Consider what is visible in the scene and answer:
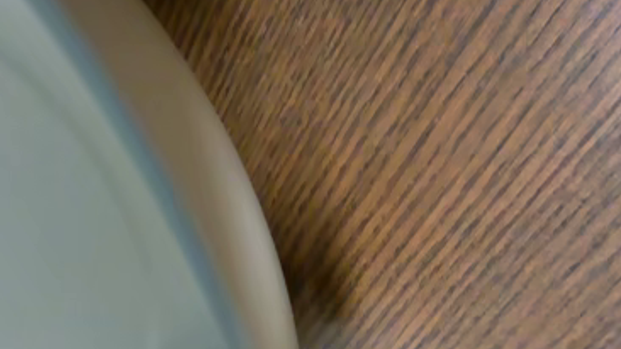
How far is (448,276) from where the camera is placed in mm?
94

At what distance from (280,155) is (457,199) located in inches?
1.16

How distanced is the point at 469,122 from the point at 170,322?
0.068 m

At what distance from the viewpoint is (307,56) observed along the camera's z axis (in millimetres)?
87

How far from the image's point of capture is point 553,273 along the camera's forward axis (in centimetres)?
9.0

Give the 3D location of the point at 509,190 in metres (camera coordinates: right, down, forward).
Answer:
(0.031, 0.003, 0.087)

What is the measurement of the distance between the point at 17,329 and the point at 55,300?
0.051 feet

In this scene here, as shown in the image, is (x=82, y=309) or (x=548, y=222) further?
(x=82, y=309)

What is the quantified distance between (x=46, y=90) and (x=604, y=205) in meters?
0.094

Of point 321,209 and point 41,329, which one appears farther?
point 41,329

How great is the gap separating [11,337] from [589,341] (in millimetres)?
118

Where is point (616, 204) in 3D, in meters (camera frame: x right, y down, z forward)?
(0.045, 0.004, 0.084)

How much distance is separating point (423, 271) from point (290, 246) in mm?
23

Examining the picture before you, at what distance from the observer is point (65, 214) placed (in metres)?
0.104

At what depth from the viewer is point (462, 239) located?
9.1 centimetres

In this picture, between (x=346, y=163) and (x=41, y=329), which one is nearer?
(x=346, y=163)

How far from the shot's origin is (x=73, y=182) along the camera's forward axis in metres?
0.101

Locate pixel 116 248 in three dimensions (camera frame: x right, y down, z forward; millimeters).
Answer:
(-38, 14, 104)

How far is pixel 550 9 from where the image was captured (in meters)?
0.078

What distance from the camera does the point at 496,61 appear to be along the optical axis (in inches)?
3.20

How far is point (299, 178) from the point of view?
0.094 metres
